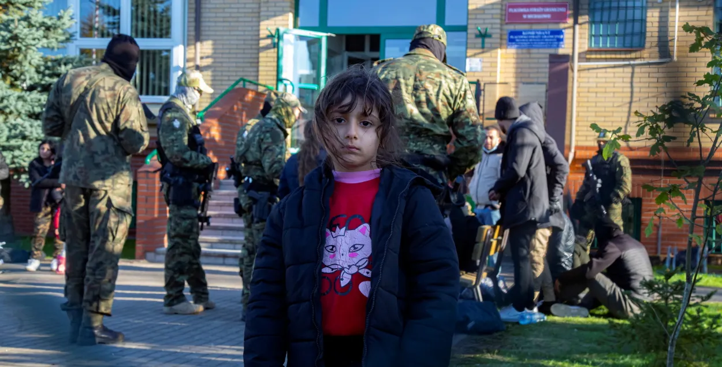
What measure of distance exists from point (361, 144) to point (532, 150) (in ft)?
16.6

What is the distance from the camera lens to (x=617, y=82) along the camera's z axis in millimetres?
10680

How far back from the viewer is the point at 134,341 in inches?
243

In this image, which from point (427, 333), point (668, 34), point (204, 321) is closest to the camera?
point (427, 333)

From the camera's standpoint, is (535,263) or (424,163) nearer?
(424,163)

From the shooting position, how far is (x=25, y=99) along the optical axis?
13.8m

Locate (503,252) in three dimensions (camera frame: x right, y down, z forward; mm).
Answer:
(1486, 717, 8188)

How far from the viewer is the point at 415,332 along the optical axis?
2406 mm

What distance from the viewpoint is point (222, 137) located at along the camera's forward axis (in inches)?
549

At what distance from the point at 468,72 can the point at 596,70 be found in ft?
7.71

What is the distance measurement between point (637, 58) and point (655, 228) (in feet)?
15.9

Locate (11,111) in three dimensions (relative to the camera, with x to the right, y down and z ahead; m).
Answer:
(-6.12, -1.25, 13.73)

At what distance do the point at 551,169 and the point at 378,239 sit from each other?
233 inches

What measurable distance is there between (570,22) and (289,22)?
542cm

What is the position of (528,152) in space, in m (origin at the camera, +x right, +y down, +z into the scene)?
(1.56, -0.29, 7.32)

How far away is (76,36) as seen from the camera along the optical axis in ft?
54.1

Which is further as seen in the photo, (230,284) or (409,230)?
(230,284)

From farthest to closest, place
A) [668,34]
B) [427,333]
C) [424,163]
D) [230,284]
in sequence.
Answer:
[230,284] > [424,163] > [668,34] > [427,333]

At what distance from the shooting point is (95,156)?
19.4 ft

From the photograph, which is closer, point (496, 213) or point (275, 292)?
point (275, 292)

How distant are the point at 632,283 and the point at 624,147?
6.63 feet

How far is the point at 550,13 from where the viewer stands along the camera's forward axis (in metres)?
13.9

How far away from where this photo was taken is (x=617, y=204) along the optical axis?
8.23 m
